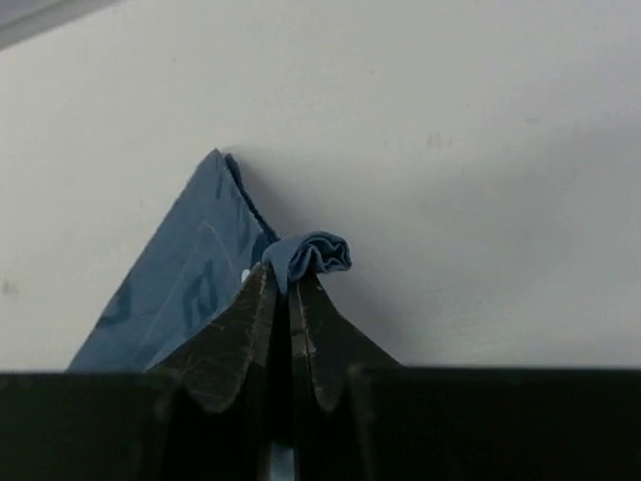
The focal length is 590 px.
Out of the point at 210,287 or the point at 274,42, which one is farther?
the point at 274,42

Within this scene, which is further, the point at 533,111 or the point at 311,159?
the point at 311,159

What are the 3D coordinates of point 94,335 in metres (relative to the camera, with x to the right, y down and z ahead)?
(-0.175, 0.073, 0.447)

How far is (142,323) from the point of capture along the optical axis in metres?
0.439

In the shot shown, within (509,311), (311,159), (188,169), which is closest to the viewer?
(509,311)

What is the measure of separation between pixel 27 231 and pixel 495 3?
0.424m

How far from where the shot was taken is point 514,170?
38.8 cm

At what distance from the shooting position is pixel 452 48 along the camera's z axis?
1.386 ft

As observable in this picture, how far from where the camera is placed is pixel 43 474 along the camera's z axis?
0.031 meters

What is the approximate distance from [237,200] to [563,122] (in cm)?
23.0

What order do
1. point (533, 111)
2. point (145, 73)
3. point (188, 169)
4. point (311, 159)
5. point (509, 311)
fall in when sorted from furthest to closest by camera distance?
point (145, 73) → point (188, 169) → point (311, 159) → point (533, 111) → point (509, 311)

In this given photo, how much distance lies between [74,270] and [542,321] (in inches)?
13.87

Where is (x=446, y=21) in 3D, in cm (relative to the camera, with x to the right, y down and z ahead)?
(9.4, -16.3, 42.9)

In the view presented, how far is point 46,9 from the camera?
1.853 ft

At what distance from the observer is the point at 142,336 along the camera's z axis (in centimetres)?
43.6

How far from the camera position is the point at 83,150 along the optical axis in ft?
1.634

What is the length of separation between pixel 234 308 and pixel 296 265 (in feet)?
0.104

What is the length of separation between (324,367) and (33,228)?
0.481 meters

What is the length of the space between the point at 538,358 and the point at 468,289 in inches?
2.22

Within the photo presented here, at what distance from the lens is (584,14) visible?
0.401 meters

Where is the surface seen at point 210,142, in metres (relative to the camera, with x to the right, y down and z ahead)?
(-0.088, -0.079, 0.461)

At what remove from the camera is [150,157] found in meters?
0.476

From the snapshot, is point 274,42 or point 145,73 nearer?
point 274,42
